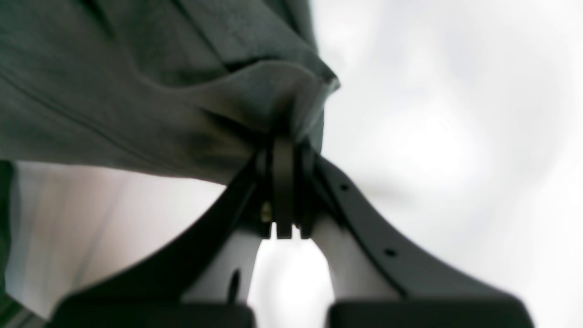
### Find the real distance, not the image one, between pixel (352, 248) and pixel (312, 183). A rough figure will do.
0.03m

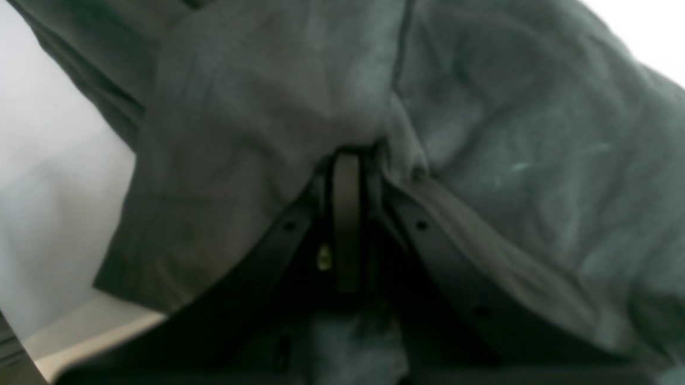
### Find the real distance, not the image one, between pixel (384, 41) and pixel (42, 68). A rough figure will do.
0.18m

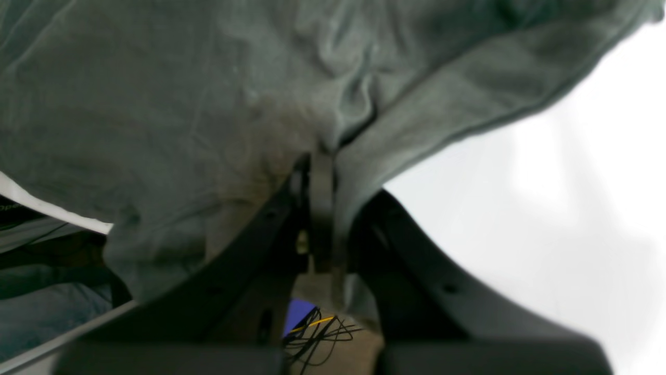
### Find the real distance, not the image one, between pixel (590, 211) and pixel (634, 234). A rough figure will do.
0.02m

